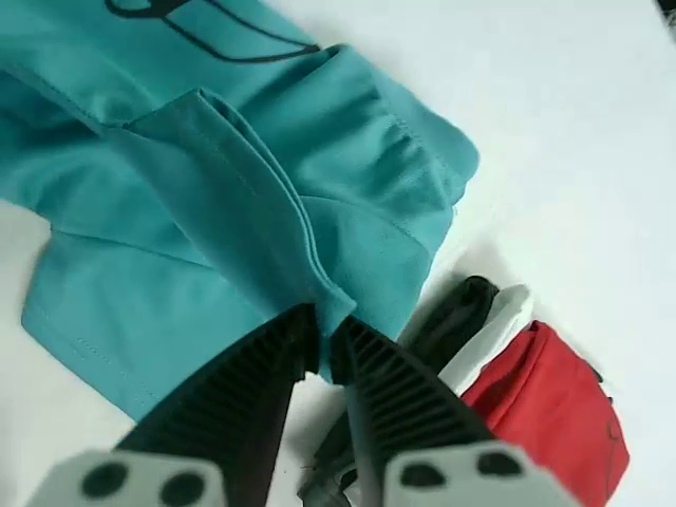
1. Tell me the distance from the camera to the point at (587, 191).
33.1 cm
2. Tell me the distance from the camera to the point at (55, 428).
24.2 cm
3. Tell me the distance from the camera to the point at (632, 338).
35.7 cm
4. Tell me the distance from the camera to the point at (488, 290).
28.6 cm
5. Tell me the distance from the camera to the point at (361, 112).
25.5 cm
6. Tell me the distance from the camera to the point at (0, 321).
23.0 cm
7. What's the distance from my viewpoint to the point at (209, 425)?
8.8 cm
